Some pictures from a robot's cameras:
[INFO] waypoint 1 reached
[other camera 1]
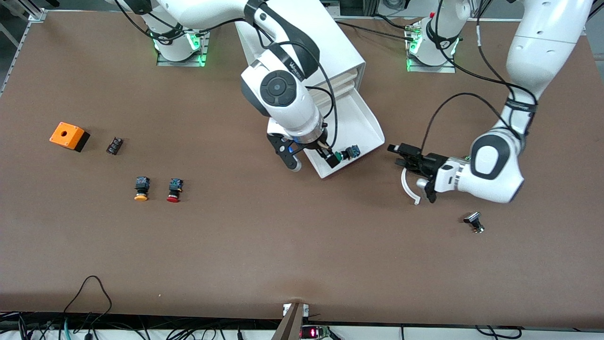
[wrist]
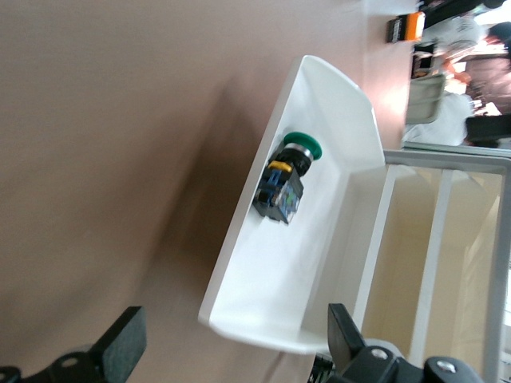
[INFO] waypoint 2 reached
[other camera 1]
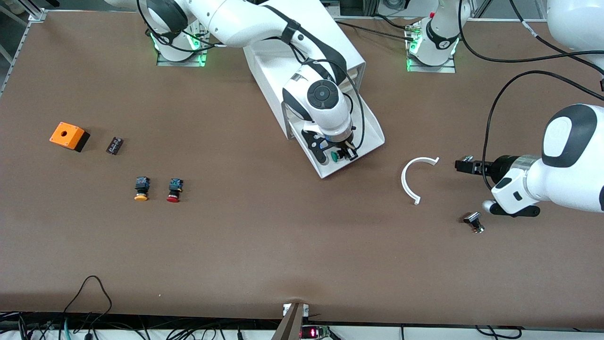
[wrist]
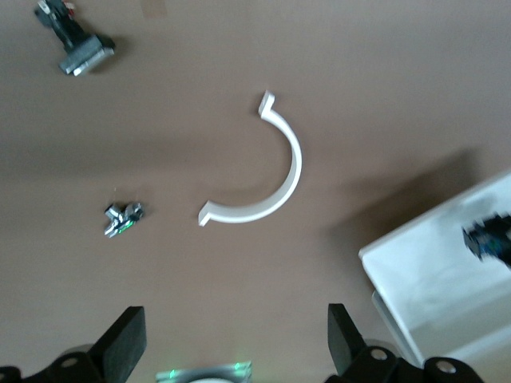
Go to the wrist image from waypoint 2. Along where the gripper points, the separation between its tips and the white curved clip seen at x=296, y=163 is 0.245 metres.
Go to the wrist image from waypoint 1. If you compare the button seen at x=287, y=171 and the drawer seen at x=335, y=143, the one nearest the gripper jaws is the button.
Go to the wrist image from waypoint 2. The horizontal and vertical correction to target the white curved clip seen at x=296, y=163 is 0.060 metres to the right and 0.081 metres up.
